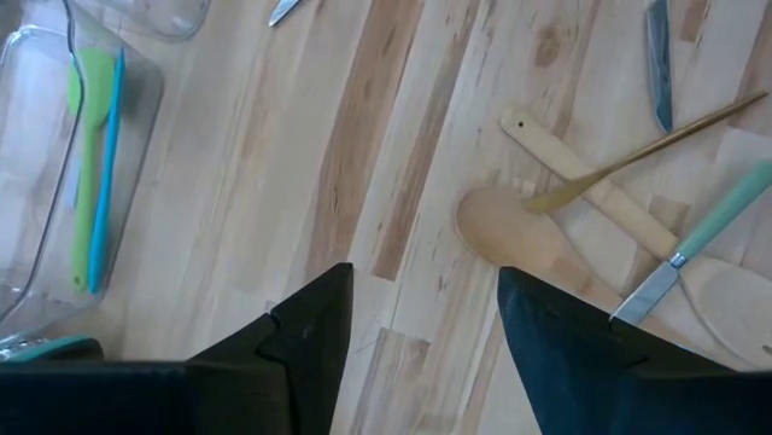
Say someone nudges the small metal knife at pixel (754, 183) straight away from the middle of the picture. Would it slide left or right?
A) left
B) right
B) right
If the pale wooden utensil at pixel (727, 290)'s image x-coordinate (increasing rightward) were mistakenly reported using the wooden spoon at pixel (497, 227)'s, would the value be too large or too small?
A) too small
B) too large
A) too small
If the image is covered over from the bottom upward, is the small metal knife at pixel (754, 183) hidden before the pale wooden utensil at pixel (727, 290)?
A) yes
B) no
B) no
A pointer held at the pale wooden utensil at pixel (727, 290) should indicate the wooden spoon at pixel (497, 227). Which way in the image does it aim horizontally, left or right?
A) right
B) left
B) left
